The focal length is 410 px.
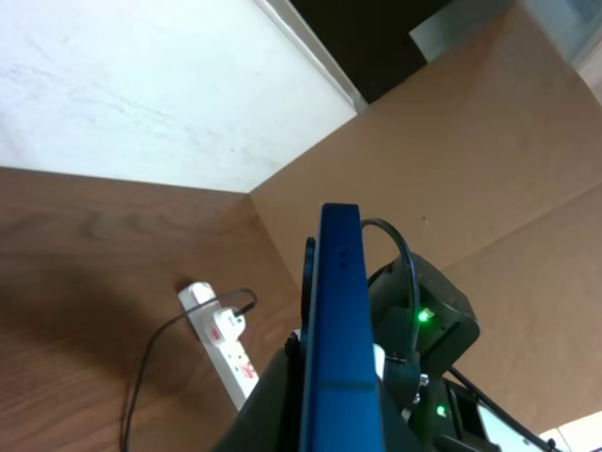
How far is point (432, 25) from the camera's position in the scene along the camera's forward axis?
92.5cm

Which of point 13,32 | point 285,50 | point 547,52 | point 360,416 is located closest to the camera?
point 360,416

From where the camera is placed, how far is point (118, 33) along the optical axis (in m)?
0.417

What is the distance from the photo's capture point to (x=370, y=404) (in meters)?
0.060

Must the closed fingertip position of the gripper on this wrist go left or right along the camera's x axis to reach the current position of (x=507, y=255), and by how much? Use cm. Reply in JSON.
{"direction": "right", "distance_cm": 42.7}

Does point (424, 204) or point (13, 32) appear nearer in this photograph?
point (13, 32)

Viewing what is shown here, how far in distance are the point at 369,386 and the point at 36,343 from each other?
47.1 centimetres

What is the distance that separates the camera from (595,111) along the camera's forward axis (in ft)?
2.434

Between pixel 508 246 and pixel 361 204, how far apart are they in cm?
32.9

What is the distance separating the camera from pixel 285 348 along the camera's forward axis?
3.61 inches

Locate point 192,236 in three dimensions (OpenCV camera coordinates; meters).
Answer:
(-0.201, 0.020, 0.772)

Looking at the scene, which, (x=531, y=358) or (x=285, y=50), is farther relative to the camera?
(x=531, y=358)

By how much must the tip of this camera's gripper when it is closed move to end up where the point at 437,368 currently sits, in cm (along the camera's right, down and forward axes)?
(8.5, 5.9, 16.6)

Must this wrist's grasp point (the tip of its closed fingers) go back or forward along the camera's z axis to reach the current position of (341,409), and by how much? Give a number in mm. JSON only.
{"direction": "back", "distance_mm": 37}

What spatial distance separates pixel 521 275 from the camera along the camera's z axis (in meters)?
0.819

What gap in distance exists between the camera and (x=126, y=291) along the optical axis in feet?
1.859

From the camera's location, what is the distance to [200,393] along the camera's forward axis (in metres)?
0.580

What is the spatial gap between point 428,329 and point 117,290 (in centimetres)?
44.6

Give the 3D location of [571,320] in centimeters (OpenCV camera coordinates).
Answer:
(54.6, 19.1, 78.8)

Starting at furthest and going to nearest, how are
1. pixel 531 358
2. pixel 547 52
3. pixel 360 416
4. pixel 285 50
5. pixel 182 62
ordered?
pixel 531 358 → pixel 547 52 → pixel 285 50 → pixel 182 62 → pixel 360 416

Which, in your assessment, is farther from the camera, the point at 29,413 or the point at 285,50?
the point at 285,50

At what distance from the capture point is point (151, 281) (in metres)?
0.617

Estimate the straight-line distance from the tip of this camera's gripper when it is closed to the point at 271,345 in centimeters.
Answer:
73.8

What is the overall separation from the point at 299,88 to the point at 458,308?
1.792 feet

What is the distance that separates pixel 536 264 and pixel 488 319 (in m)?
0.152

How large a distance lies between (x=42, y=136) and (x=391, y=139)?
0.664 meters

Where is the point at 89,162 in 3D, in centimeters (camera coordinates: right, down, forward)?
(-30.0, -9.0, 59.4)
